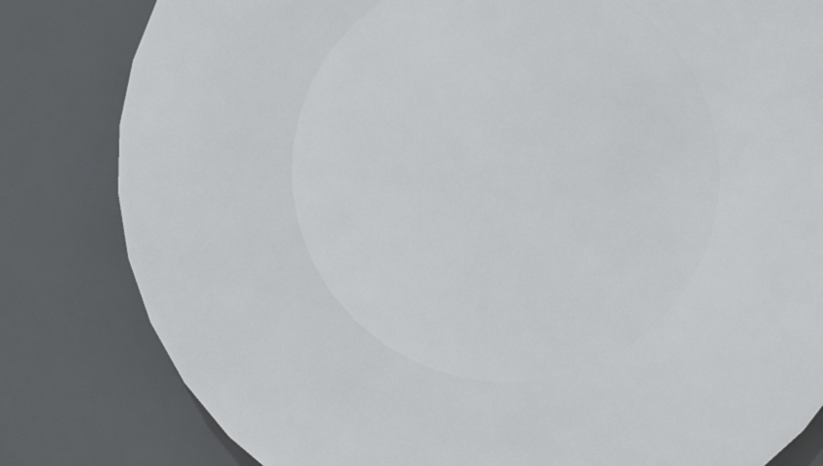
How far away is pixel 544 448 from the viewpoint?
366 millimetres

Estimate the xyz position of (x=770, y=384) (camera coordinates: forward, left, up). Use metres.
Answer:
(0.363, -0.090, -0.038)

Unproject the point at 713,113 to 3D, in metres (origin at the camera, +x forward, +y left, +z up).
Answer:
(0.388, -0.081, 0.032)

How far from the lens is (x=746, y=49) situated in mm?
386

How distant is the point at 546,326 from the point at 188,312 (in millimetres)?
93

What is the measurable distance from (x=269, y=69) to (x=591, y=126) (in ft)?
0.29

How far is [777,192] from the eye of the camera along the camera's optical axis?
37.9cm

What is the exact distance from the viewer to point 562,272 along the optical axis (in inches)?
15.01

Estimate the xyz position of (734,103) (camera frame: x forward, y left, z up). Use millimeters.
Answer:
(387, -86, 35)

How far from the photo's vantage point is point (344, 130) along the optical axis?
1.274 feet

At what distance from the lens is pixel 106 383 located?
0.38m

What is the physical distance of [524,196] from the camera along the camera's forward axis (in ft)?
1.26

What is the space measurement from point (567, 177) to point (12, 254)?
0.492ft

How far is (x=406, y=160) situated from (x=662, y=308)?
78 mm

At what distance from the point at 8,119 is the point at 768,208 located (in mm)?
205

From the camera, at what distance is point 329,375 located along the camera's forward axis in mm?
370

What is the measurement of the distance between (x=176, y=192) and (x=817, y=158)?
167 millimetres

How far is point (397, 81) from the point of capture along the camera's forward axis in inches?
15.38
